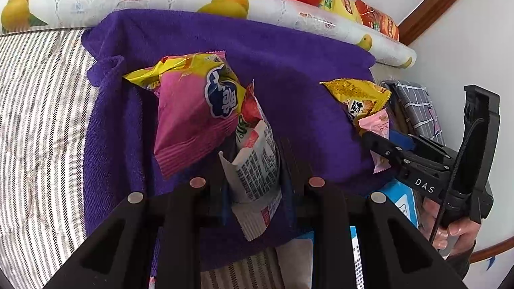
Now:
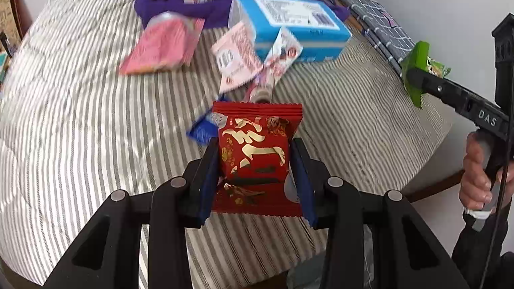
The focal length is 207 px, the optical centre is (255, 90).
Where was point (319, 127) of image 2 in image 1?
out of view
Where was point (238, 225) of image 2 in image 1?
out of view
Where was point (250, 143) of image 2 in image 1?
out of view
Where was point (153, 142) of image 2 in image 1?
out of view
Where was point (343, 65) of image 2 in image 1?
hidden
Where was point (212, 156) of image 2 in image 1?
on the gripper
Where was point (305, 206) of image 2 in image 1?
on the gripper
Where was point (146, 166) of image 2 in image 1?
out of view
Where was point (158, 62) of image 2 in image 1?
out of view
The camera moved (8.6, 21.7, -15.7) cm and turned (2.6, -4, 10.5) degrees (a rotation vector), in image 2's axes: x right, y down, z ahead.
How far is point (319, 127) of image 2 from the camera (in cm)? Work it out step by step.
In image 1: out of view, so can't triangulate
Estimated depth: about 22.2 cm
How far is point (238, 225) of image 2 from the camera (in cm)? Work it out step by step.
In image 1: out of view, so can't triangulate
Estimated depth: about 14.0 cm
